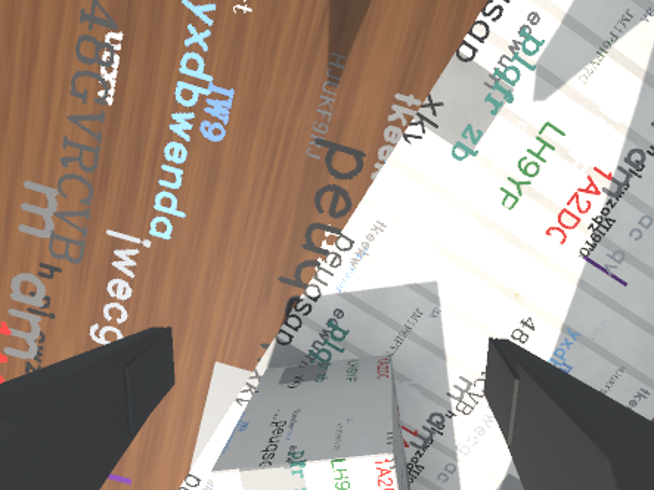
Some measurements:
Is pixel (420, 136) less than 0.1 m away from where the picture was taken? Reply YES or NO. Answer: NO.
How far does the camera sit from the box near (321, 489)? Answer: 0.185 m.
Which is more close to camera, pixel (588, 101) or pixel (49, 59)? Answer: Pixel (588, 101).
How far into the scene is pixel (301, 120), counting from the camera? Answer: 0.242 m.
